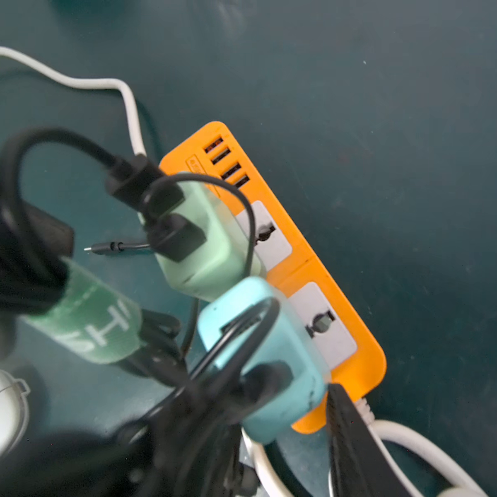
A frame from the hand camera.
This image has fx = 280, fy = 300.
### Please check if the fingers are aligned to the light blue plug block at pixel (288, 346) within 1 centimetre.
No

